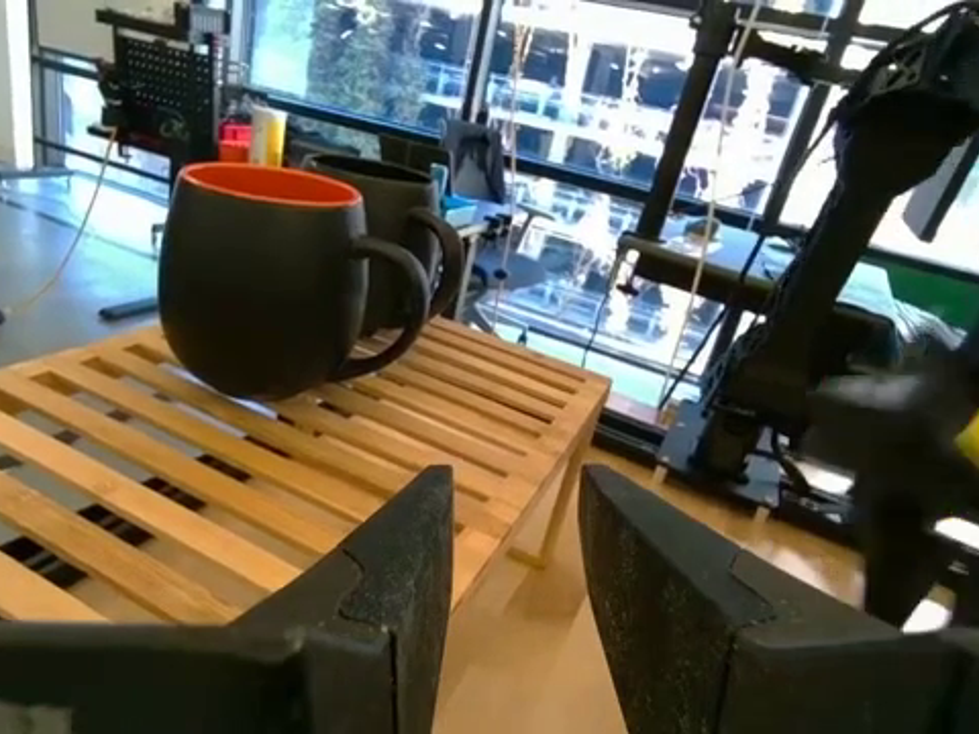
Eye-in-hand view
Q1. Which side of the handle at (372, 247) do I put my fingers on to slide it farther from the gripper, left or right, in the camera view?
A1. right

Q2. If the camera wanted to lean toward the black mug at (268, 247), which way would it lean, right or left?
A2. left

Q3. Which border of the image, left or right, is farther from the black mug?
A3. right

